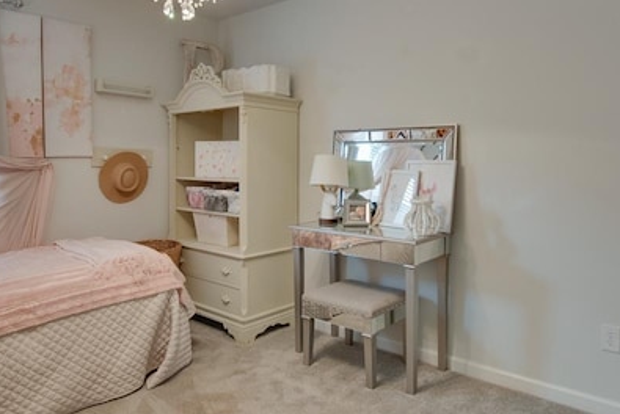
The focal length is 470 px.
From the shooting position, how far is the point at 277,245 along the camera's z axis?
11.0 feet

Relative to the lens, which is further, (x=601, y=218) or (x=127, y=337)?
(x=127, y=337)

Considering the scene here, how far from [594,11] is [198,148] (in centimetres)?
262

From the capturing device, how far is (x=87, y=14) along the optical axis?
319 cm

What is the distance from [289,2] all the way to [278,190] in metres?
1.40

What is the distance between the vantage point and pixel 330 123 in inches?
126

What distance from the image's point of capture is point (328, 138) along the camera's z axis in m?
3.21

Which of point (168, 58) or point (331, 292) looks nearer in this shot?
point (331, 292)

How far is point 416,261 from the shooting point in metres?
2.36

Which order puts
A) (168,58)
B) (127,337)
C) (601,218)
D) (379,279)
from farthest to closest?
1. (168,58)
2. (379,279)
3. (127,337)
4. (601,218)

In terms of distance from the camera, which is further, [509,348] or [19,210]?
[19,210]

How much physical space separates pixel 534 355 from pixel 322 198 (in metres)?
1.55

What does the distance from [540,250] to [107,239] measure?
273cm

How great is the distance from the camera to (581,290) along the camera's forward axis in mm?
2199

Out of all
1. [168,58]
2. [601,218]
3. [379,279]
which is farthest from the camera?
[168,58]

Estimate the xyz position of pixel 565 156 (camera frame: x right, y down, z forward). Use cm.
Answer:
(124, -25, 218)

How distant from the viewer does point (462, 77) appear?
8.26 feet

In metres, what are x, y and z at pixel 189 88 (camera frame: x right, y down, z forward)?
(-0.88, -0.88, 3.42)

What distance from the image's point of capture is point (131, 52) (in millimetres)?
3431

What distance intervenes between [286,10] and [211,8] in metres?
0.65

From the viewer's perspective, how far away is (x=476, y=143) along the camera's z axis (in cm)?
250

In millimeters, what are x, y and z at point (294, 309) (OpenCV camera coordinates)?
(-97, 680, 3197)

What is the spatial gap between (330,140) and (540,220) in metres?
1.46
